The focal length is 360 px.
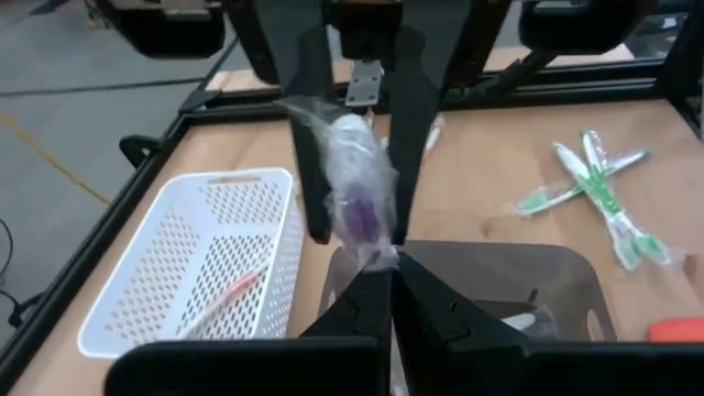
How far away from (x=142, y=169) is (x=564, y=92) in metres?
0.606

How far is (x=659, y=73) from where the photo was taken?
1.516ft

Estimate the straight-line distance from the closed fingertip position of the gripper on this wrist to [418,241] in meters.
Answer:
0.179

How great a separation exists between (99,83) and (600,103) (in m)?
3.362

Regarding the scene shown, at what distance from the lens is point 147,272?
13.46 inches

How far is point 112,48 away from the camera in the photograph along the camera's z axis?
10.548ft

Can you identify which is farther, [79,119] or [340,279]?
[79,119]

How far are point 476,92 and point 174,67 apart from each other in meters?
2.875

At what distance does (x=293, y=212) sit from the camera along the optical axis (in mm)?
348

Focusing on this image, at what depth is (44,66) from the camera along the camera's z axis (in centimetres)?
316.1

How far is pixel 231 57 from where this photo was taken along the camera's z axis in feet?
8.695

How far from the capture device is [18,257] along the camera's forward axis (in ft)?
5.426

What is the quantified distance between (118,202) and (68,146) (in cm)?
232.4

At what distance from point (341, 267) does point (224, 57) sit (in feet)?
9.201

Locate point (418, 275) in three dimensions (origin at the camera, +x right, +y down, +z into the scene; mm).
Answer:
(16, 18, 87)

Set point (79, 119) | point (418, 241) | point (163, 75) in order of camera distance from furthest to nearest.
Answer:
point (163, 75) > point (79, 119) > point (418, 241)

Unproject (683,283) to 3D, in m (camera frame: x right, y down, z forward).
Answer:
(0.290, 0.072, 0.311)

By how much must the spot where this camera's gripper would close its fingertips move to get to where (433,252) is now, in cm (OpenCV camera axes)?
(5.4, 2.3, 18.2)

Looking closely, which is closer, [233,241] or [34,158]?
[233,241]

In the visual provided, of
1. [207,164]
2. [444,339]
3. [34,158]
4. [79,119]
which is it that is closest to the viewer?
[444,339]

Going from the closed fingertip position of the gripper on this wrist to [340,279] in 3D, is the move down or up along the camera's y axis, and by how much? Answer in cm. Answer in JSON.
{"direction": "down", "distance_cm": 4.8}

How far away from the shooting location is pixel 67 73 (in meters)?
2.993

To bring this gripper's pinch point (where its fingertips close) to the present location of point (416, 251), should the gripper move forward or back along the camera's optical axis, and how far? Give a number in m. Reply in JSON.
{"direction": "forward", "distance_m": 0.183}

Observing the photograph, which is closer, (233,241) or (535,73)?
(233,241)

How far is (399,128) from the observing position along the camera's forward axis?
8.9 centimetres

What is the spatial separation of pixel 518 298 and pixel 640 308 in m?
0.100

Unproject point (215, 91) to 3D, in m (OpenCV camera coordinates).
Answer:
(-0.249, -0.195, 0.631)
